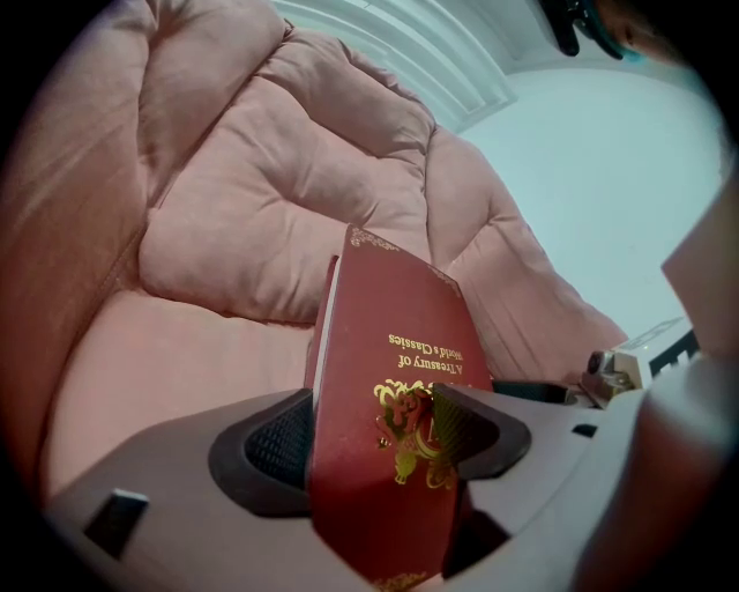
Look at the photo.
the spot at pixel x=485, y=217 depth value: 10 in
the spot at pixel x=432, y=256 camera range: 11 in
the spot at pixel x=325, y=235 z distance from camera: 8 in
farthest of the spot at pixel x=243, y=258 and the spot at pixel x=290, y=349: the spot at pixel x=290, y=349
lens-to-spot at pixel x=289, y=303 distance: 6 in
